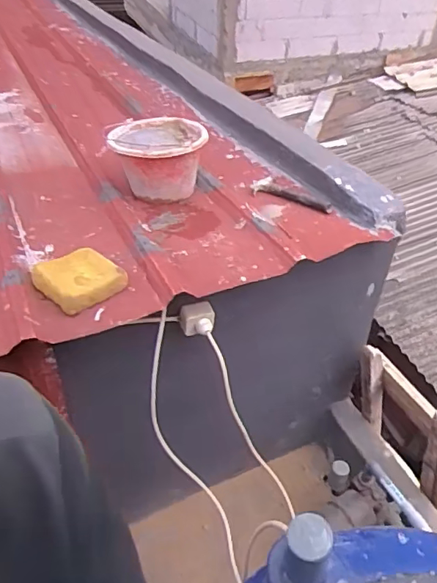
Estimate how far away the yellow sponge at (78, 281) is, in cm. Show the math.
Opposite edges: (43, 295), (113, 262)
Physical size ≈ 14.9 cm
Apparent size = √((113 − 43)² + (295 − 262)²) = 77 px
Focal length ≈ 520 px
Depth = focal length × physical size / apparent size = 520 × 14.9 / 77 = 100.6 cm
